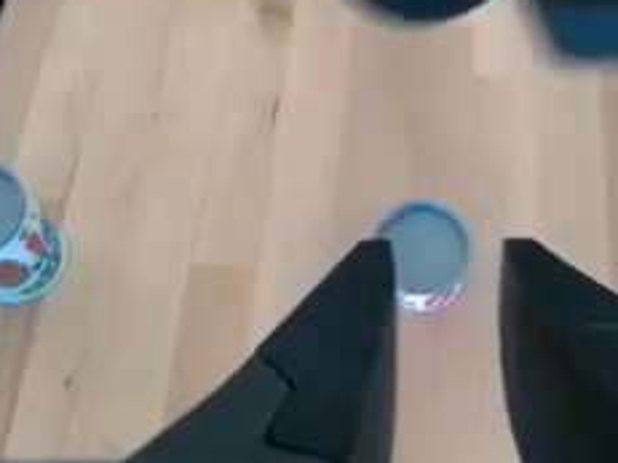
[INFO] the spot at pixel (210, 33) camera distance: 0.68m.
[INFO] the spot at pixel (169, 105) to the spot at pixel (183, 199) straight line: 0.08m.
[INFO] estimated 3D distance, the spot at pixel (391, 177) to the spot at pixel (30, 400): 0.28m.
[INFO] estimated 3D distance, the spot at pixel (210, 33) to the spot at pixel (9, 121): 0.17m.
